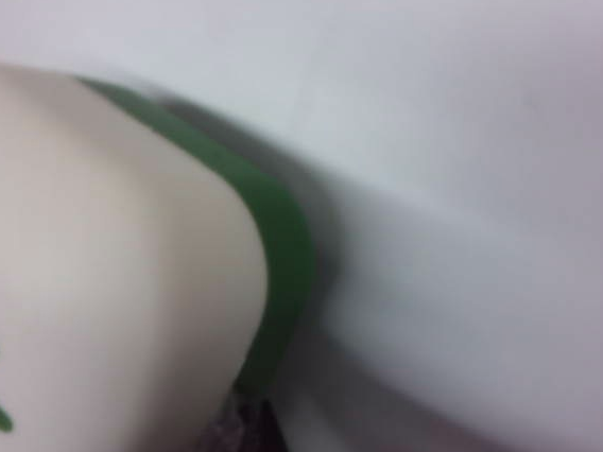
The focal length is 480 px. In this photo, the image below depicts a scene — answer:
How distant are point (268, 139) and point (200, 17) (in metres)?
0.042

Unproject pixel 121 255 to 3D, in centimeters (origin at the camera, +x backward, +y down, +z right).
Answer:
(-7.8, 0.5, -2.9)

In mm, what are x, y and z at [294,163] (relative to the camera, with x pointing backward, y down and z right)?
(-131, -17, -2)

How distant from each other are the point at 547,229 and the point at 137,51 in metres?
0.128

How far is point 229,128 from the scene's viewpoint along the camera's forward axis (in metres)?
0.139

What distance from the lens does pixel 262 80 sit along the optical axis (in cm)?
13.4

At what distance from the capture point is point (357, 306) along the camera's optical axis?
127 millimetres

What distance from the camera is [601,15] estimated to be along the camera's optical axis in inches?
3.86

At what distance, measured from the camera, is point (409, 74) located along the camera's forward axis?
4.57 inches

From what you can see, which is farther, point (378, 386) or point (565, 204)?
point (378, 386)

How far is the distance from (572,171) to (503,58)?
0.029 meters

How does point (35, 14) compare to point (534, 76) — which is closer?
point (534, 76)

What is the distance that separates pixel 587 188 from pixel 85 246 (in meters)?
0.099

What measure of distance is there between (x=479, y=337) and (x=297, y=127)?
0.231 ft

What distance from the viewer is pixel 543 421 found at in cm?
11.1

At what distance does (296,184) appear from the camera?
131mm

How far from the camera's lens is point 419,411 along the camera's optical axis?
0.404 feet

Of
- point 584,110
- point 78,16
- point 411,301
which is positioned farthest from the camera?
point 78,16

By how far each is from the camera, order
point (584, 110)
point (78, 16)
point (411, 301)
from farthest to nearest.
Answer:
point (78, 16), point (411, 301), point (584, 110)

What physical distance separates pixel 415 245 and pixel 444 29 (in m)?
0.051

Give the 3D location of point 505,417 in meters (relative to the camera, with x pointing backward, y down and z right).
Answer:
(-0.115, 0.045, 0.048)

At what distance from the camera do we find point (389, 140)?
120mm
